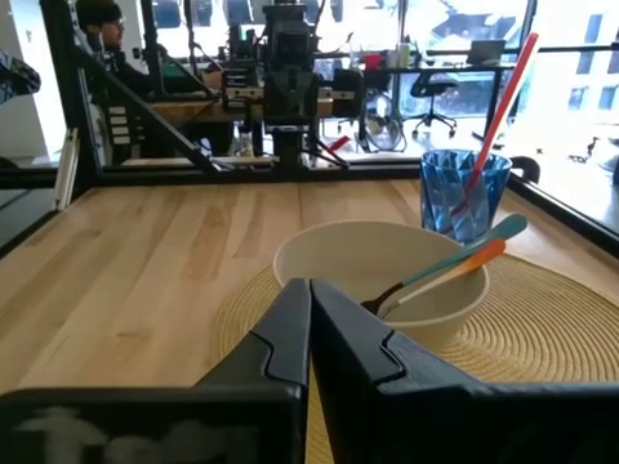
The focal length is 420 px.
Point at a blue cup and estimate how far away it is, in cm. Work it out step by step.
Position in the image: (437, 175)
Opposite edges: (422, 189), (498, 203)
Apparent size = √((498 - 422)² + (203 - 189)²) = 77 px
Real size ≈ 7.5 cm
Depth = focal length × real size / apparent size = 420 × 7.5 / 77 = 40.9 cm
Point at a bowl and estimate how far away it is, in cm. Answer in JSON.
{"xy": [363, 255], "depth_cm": 41.7}
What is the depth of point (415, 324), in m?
0.265
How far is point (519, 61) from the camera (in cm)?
30.2
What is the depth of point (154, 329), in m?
0.376
